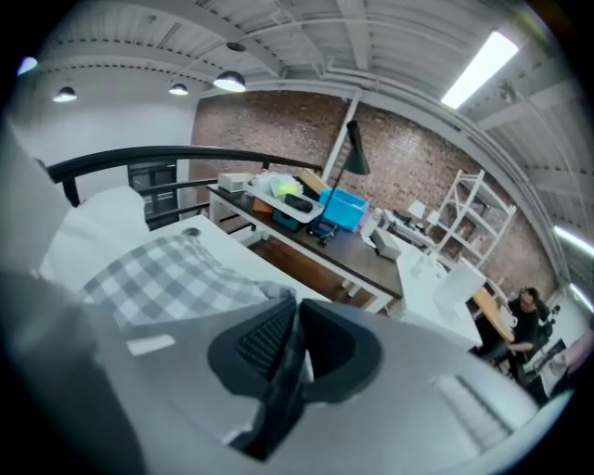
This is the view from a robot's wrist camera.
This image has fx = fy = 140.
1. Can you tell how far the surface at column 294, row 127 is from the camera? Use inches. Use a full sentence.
From the viewpoint of this photo, the surface at column 294, row 127 is 100.8 inches away.
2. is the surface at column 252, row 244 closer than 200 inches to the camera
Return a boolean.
True
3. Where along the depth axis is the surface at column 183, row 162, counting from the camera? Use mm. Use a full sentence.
From the lens, the surface at column 183, row 162 is about 4535 millimetres away.
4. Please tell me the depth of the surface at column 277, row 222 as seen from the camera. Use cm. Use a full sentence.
Seen from the camera, the surface at column 277, row 222 lies at a depth of 65.1 centimetres.
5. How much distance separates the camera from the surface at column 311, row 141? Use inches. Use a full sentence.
In this image, the depth of the surface at column 311, row 141 is roughly 98.9 inches.
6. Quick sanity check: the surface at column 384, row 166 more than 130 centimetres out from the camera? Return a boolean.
True
